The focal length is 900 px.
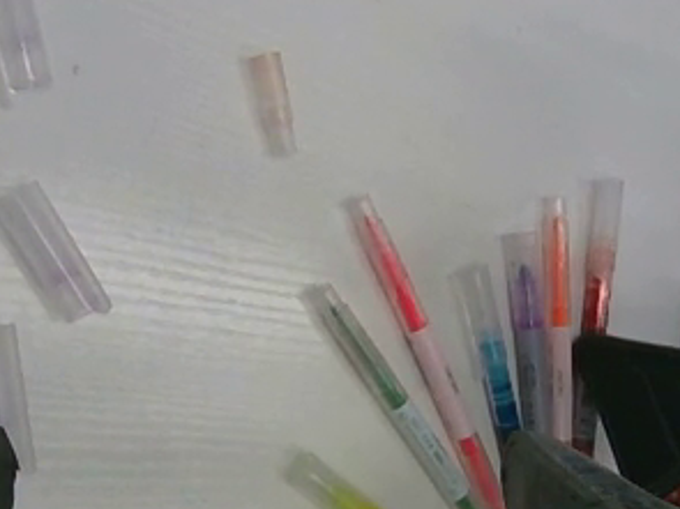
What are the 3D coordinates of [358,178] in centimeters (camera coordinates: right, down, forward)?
(0.6, -2.6, 32.3)

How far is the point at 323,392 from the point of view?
0.310m

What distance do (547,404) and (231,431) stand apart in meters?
0.145

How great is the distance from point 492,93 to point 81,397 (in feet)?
0.657

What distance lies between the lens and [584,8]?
1.309 feet

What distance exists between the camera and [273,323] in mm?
299

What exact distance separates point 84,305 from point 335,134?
0.355 feet

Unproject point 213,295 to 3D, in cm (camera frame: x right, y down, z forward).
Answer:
(-4.0, 1.3, 28.6)

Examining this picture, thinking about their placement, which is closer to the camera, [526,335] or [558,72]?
[526,335]

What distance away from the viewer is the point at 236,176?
0.962 ft

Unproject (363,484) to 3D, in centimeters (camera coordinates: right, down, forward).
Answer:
(0.8, 8.3, 31.9)

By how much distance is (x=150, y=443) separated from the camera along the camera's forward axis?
271 mm

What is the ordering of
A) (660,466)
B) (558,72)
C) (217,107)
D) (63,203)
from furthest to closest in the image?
(558,72) → (660,466) → (217,107) → (63,203)

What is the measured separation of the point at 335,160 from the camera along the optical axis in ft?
1.041

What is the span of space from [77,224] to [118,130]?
3.1 centimetres

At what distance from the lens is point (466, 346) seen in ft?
1.151

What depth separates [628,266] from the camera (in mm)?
413

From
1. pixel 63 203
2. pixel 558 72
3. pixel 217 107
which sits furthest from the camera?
pixel 558 72

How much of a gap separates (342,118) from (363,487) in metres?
0.130

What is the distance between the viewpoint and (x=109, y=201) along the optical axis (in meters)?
0.267

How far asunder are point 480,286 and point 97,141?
0.531 feet

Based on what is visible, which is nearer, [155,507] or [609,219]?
[155,507]

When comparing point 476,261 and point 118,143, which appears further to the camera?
point 476,261
